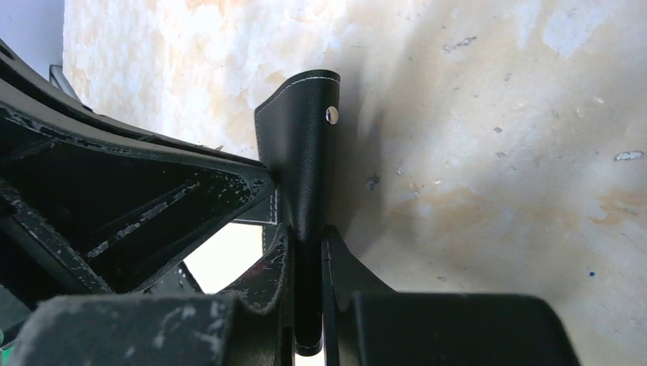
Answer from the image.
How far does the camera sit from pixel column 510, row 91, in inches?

4.3

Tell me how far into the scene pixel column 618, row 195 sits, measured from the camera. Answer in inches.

3.7

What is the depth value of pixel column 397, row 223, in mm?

143

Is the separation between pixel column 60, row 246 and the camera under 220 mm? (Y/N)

Y

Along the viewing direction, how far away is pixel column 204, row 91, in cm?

23.1

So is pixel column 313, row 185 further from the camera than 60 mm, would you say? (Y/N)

Y

